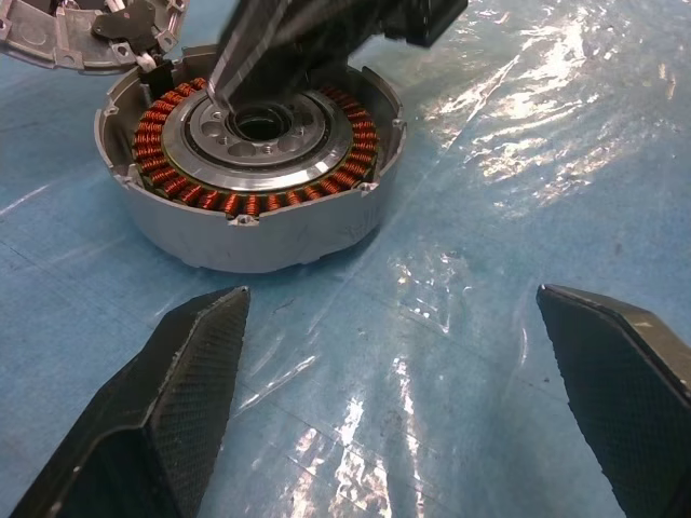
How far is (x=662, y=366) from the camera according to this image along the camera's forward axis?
0.062 m

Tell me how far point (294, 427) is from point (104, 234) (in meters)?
0.088

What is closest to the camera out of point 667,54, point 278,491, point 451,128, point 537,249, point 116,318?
point 278,491

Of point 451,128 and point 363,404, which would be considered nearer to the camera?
point 363,404

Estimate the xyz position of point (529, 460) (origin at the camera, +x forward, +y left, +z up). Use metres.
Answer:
(0.106, -0.046, -0.050)

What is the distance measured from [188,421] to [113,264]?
8.1 cm

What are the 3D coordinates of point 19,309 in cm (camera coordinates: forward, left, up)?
(11.8, 9.2, -1.3)

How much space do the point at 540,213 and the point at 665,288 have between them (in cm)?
4.9

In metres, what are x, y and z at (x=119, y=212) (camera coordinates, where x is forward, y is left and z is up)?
(0.143, 0.077, 0.017)

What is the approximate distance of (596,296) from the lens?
8.4cm

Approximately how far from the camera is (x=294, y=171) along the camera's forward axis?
0.124m

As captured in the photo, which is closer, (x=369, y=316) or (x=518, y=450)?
(x=518, y=450)

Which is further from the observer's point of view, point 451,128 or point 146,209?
point 451,128

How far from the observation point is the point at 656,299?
0.143 metres

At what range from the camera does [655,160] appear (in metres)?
0.195

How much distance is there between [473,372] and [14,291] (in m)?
0.134

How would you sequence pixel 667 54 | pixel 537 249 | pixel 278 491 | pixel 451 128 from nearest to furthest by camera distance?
pixel 278 491, pixel 537 249, pixel 451 128, pixel 667 54

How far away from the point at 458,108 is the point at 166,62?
13.2 cm

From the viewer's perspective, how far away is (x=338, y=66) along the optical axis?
15.2 centimetres

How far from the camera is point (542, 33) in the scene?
0.274 metres

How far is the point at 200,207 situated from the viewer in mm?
115

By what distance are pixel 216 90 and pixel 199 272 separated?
54 millimetres

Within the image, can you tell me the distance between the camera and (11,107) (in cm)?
17.2
